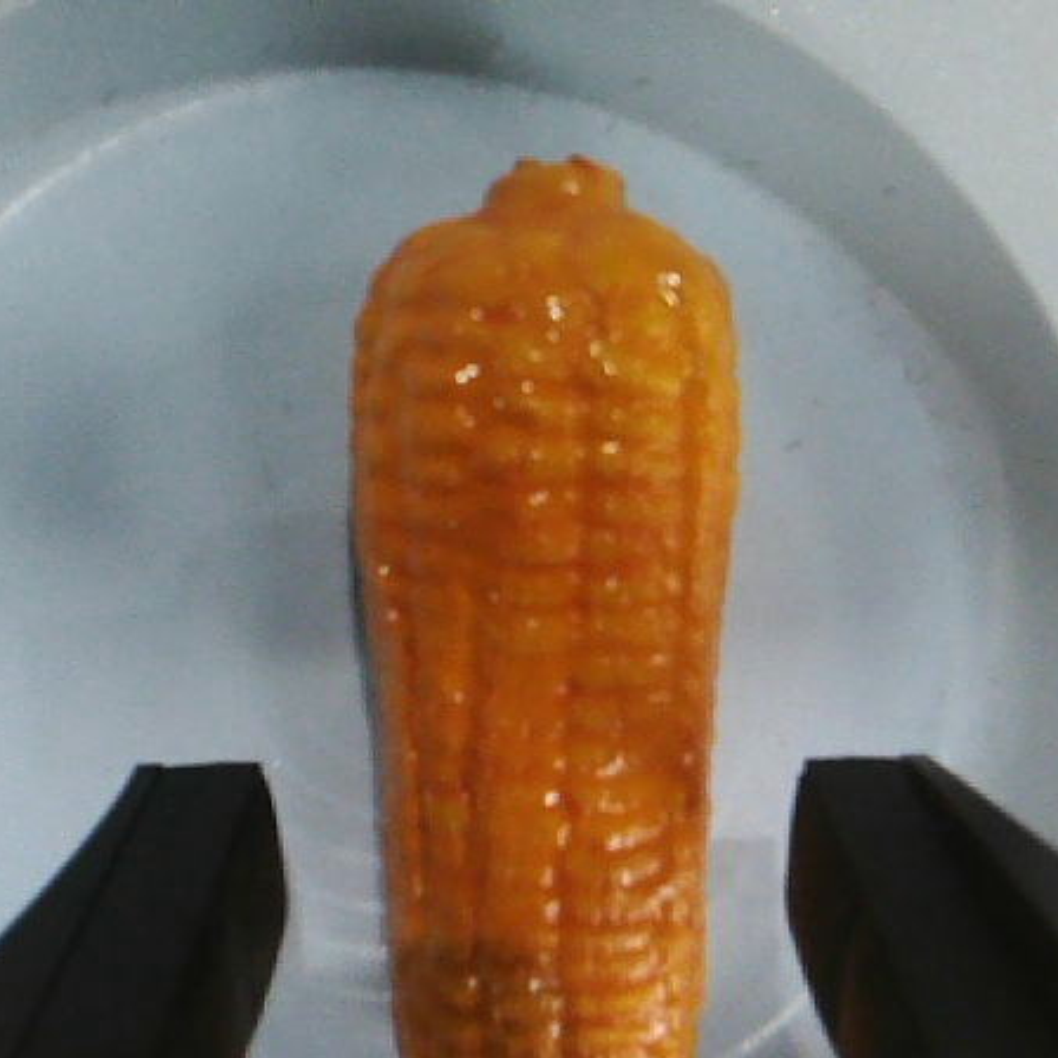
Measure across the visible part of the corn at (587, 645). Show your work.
True size ≈ 3.8 cm
Opposite edges: (371, 645), (716, 645)
Size in the image = 716 - 371 = 345 px
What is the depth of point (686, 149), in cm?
15.1
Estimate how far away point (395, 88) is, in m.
0.149
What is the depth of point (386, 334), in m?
0.117
